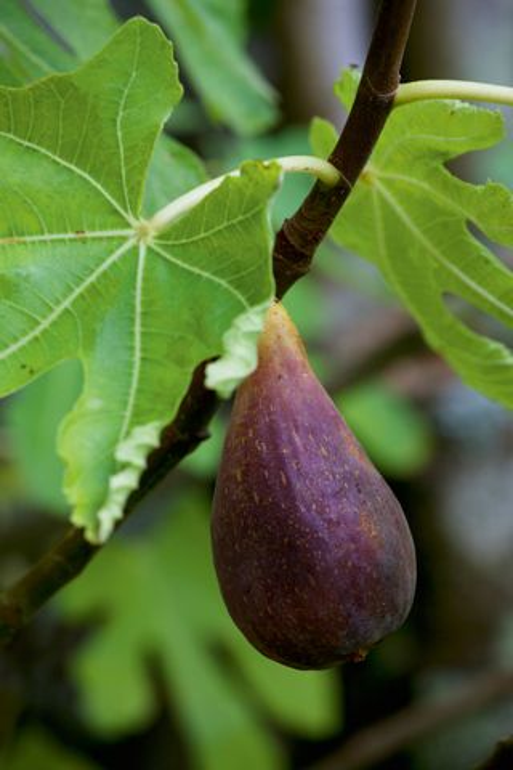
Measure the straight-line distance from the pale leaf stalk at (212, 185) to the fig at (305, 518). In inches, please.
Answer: The distance is about 2.6 in.
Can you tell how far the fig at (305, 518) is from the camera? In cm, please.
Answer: About 33.9 cm.
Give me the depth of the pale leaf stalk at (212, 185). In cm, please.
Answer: About 34.5 cm.
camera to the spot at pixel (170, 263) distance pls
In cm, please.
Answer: Around 35.1 cm.
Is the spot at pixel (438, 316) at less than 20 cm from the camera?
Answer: No
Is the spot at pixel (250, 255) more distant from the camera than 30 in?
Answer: No
